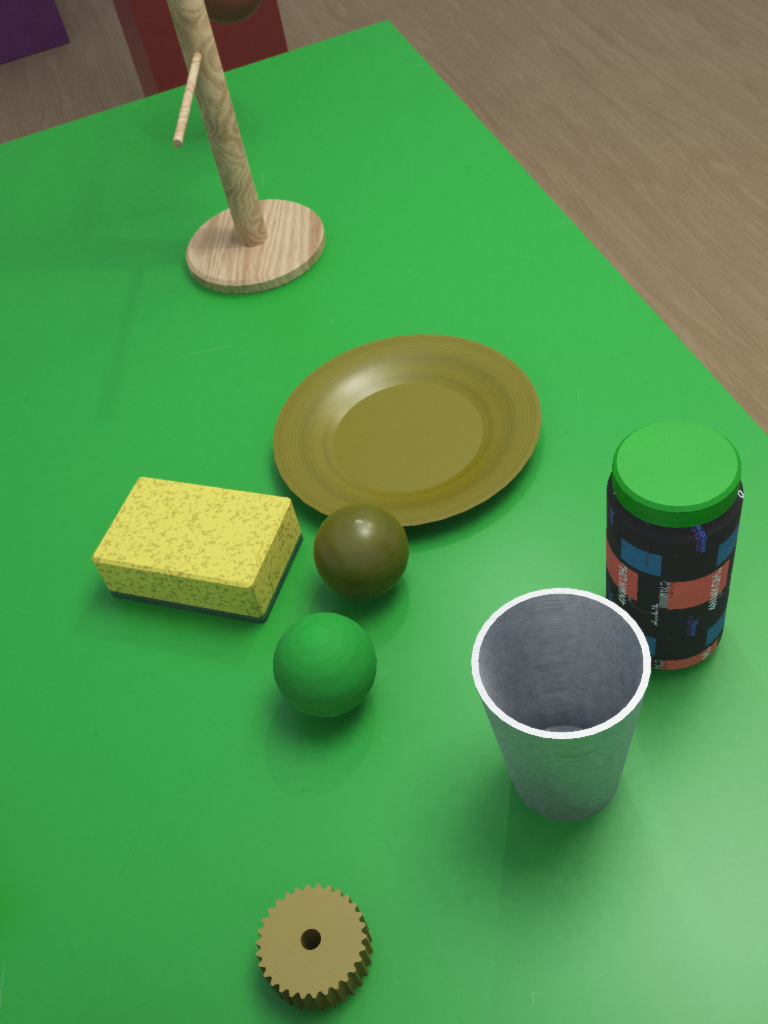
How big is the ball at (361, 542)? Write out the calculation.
Physical size ~ 5.5 cm
Edges: (361, 503), (361, 598)
Size in pixels = 598 - 503 = 95 px
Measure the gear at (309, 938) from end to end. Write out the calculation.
Physical size ~ 5.4 cm
Edges: (287, 893), (341, 1001)
Size in pixels = sqrt((341 - 287)**2 + (1001 - 893)**2) = 121 px
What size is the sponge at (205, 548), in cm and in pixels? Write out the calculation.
Physical size ~ 11.4 cm
Edges: (108, 530), (291, 564)
Size in pixels = sqrt((291 - 108)**2 + (564 - 530)**2) = 186 px
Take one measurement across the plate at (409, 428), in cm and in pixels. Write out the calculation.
Physical size ~ 18.0 cm
Edges: (280, 411), (534, 445)
Size in pixels = sqrt((534 - 280)**2 + (445 - 411)**2) = 256 px
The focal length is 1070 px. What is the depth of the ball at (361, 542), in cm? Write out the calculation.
Distance from the camera = focal length * physical size / size in pixels = 1070 * 5.5 / 95 = 61.9 cm
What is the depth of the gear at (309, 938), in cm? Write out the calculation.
Distance from the camera = focal length * physical size / size in pixels = 1070 * 5.4 / 121 = 47.8 cm
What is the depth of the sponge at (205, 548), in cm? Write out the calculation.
Distance from the camera = focal length * physical size / size in pixels = 1070 * 11.4 / 186 = 65.6 cm
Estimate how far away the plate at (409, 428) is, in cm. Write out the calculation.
Distance from the camera = focal length * physical size / size in pixels = 1070 * 18.0 / 256 = 75.2 cm
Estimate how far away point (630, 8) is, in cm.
237.0
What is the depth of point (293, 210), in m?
0.909
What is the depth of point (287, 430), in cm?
73.4
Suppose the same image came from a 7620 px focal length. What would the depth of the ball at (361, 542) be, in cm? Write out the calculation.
Distance from the camera = focal length * physical size / size in pixels = 7620 * 5.5 / 95 = 441.2 cm
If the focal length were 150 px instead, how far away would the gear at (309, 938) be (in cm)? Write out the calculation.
Distance from the camera = focal length * physical size / size in pixels = 150 * 5.4 / 121 = 6.7 cm
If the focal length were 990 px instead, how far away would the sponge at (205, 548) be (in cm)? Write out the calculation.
Distance from the camera = focal length * physical size / size in pixels = 990 * 11.4 / 186 = 60.7 cm
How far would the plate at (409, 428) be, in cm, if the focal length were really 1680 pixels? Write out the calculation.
Distance from the camera = focal length * physical size / size in pixels = 1680 * 18.0 / 256 = 118.1 cm
